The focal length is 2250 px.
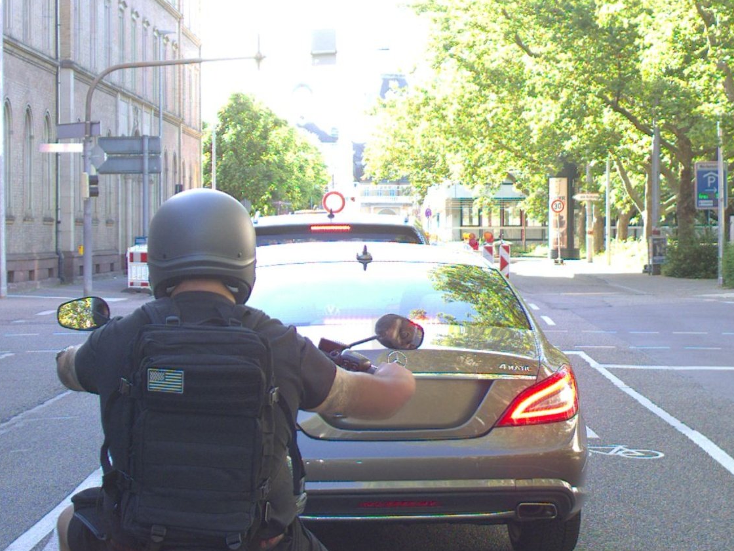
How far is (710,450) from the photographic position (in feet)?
50.5

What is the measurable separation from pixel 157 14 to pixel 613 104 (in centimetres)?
1572

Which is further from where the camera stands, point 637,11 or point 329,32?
point 637,11

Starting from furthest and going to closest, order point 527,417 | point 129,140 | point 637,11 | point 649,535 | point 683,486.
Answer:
1. point 129,140
2. point 637,11
3. point 683,486
4. point 649,535
5. point 527,417

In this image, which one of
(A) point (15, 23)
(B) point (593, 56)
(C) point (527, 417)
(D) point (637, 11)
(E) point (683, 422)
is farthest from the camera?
(B) point (593, 56)

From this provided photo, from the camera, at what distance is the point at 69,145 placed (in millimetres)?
52110

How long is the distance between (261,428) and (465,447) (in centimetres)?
432

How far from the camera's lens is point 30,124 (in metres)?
54.0

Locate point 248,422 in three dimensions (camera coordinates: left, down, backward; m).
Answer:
(0.25, 0.31, -4.83)

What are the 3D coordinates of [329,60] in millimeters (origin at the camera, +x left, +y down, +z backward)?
(866, -4918, -51795)

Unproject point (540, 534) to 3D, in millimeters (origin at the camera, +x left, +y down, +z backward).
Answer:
(-786, 1161, -10126)

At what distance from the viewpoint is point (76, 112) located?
2382 inches

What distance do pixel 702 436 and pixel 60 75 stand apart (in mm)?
43223

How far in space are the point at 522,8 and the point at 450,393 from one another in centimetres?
6717

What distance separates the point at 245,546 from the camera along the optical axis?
4.92 m

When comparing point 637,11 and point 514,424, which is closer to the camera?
point 514,424

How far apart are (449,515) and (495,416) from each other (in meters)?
0.44

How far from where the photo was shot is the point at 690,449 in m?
15.4

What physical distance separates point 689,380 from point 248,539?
59.6 feet

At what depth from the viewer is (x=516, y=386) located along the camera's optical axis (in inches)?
370

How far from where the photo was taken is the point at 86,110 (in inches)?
2395

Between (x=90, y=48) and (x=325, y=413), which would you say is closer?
(x=325, y=413)

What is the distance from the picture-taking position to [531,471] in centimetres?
920
